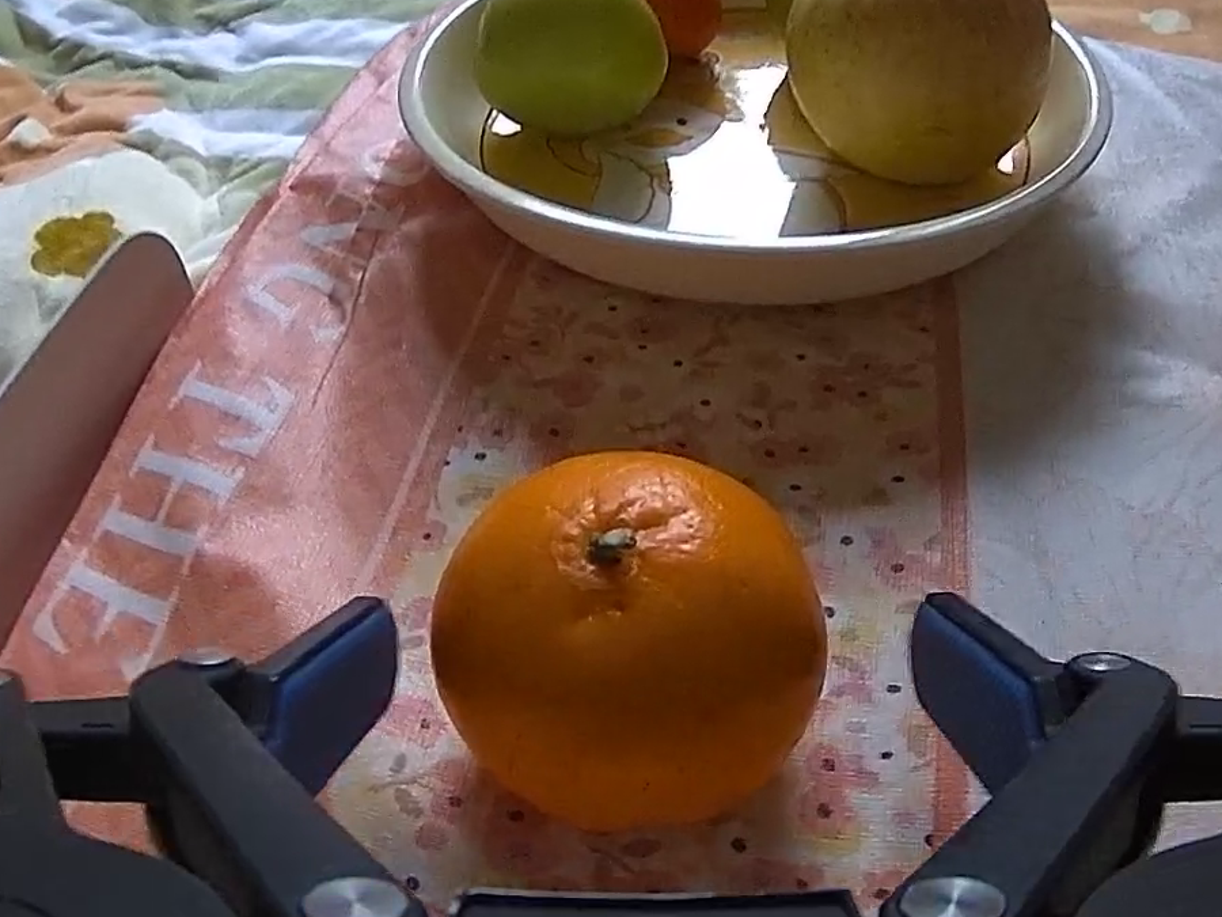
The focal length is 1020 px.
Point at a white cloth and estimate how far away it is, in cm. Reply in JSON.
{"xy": [1176, 496], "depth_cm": 20.0}
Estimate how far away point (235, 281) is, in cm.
24.9
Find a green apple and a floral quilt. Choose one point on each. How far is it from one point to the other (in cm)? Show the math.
Green apple: pixel (573, 55), depth ≈ 27.0 cm
Floral quilt: pixel (22, 49), depth ≈ 83.0 cm
Difference in the image plane ≈ 65.5 cm
Depth difference = 83.0 − 27.0 = 56.0 cm
Straight-line distance = √(difference in the image plane² + depth difference²) = √(65.5² + 56.0²) = 86.2 cm
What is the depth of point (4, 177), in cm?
68.7
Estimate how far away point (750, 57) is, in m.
0.33
